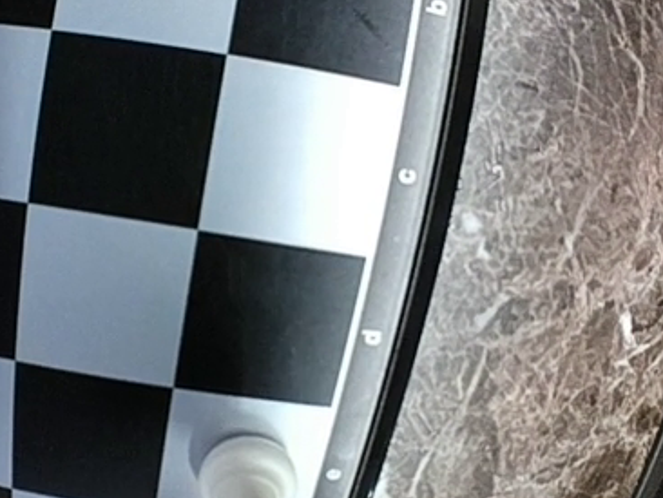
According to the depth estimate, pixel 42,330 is 0.11 m from the camera.
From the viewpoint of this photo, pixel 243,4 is 0.10 m away.
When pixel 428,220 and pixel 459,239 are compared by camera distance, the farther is pixel 459,239.
